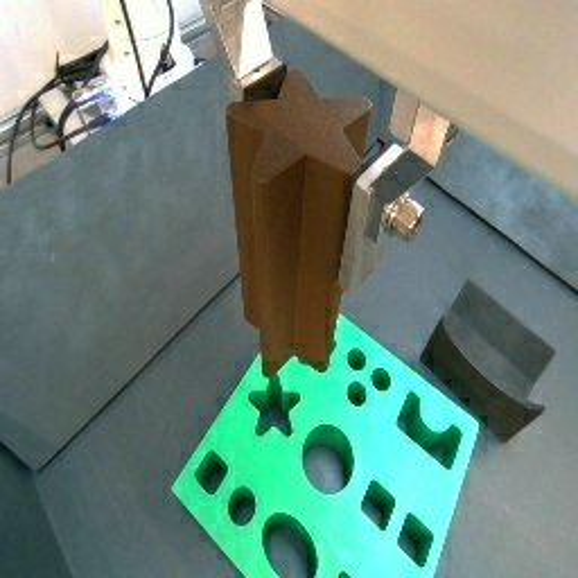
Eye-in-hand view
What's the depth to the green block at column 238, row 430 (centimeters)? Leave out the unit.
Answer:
37.2
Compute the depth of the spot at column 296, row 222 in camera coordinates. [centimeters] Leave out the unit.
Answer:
12.7
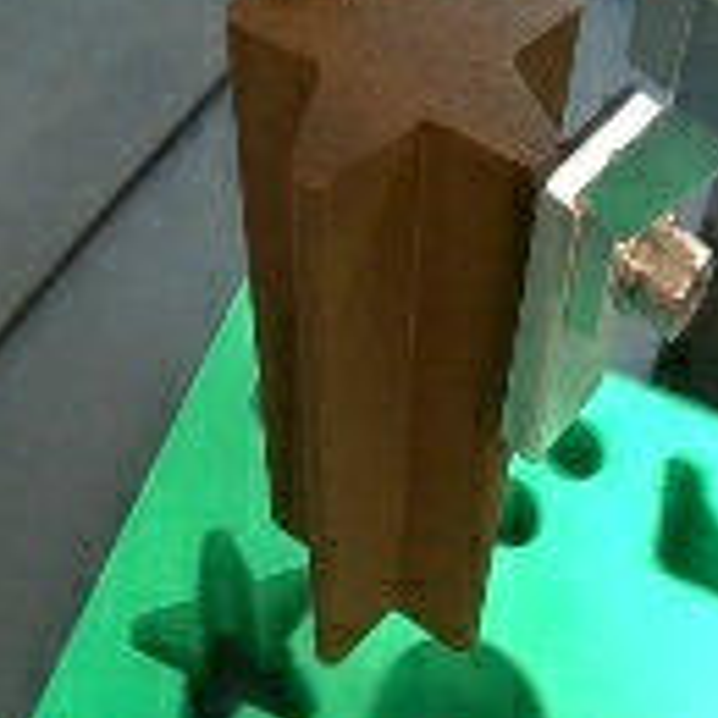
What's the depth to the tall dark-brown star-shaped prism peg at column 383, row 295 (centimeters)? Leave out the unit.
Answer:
12.7
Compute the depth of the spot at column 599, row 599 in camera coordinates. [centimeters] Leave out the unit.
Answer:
26.0
